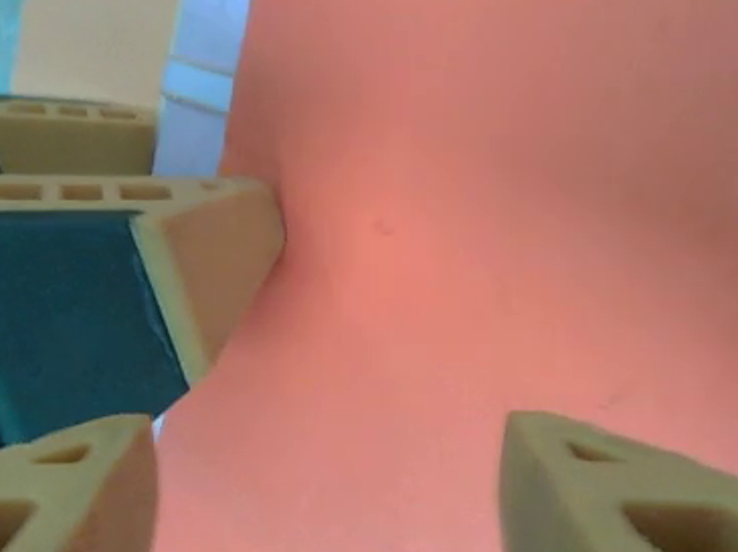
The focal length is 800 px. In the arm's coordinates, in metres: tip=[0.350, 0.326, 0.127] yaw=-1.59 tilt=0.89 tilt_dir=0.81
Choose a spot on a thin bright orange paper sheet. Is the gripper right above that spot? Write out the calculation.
Thin bright orange paper sheet: at (605, 21)
Where the gripper would land: (546, 387)
Error right in the image ≈ 0.014 m
Error up in the image ≈ 0.059 m
Image right, in the arm's axes = (cos(yaw), sin(yaw)) = (cos(-1.59), sin(-1.59)) = (-0.019, -1.000)
Image up, in the arm's axes = (-sin(yaw), cos(yaw)) = (1.000, -0.019)
Move = error right × image right + error up × image up = 0.014 × (-0.019, -1.000) + 0.059 × (1.000, -0.019) = (0.059, -0.015) m
Target = tip + move = (0.350, 0.326) + (0.059, -0.015) = (0.409, 0.311) m
Distance to move = √(0.059² + (-0.015)²) = 0.061 m
Lined up (within 0.02 m)? 0.061 ≥ 0.02, so no
